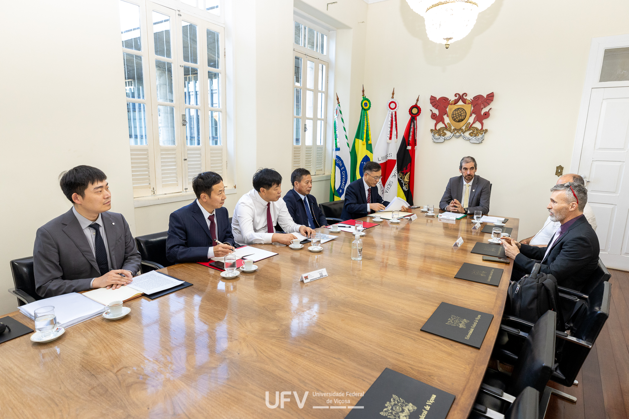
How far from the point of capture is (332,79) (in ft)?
19.0

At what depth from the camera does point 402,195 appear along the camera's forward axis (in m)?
5.72

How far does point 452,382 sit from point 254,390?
2.01 feet

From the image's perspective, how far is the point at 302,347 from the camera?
1248mm

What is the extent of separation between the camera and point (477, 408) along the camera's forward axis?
1075 millimetres

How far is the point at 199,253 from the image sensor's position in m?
2.10

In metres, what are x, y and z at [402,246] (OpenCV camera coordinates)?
(0.67, 0.28, 2.64)

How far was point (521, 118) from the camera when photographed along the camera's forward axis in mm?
4793

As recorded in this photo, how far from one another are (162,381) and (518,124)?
5321mm

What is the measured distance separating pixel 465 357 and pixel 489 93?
4.74m

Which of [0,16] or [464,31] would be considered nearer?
[0,16]

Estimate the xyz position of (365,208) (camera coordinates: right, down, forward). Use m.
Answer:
(0.59, -0.01, 3.94)

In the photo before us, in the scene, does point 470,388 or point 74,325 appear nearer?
point 470,388

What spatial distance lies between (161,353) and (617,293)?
4.61 metres

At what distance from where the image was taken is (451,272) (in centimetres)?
208

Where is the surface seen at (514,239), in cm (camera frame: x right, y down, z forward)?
(173, 26, 297)

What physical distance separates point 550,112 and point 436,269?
12.6ft

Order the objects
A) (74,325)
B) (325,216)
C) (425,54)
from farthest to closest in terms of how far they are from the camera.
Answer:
(425,54), (325,216), (74,325)

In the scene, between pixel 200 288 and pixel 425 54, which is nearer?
pixel 200 288

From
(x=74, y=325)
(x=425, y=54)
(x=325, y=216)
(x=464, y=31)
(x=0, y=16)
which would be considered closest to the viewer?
(x=74, y=325)

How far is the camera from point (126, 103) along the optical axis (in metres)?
2.99

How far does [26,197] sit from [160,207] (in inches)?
46.1

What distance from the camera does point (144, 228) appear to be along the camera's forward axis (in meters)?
3.40
